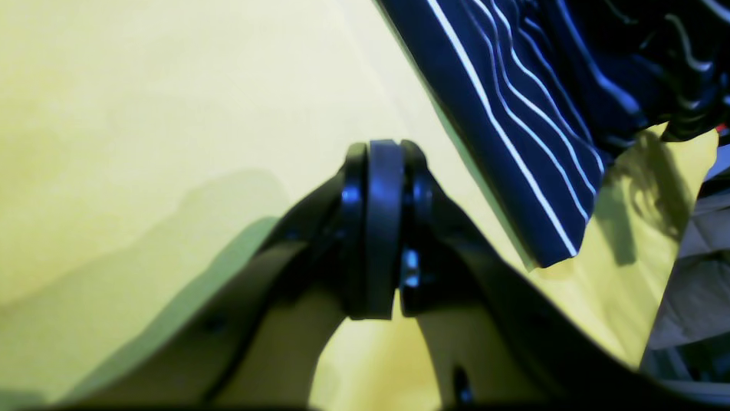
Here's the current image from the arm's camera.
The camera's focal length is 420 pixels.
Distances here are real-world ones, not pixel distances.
The point at (x=254, y=238) and the point at (x=606, y=65) are 26.3 centimetres apart.
Of the pair the point at (x=254, y=238) and the point at (x=574, y=208), the one farther out is the point at (x=574, y=208).
From where the picture was taken, the point at (x=537, y=1) is about 28.6 centimetres away.
Between the point at (x=574, y=208) and the point at (x=613, y=226), the distance is 9.2 centimetres.
From the lens, the point at (x=532, y=1) is about 28.6 centimetres away.
The camera sees the point at (x=616, y=205) at a depth of 32.7 centimetres.
The segment joining the point at (x=537, y=1) and the point at (x=616, y=205) has a length of 17.0 centimetres.
The estimated depth of the point at (x=613, y=226) from the camera is 31.6 centimetres.
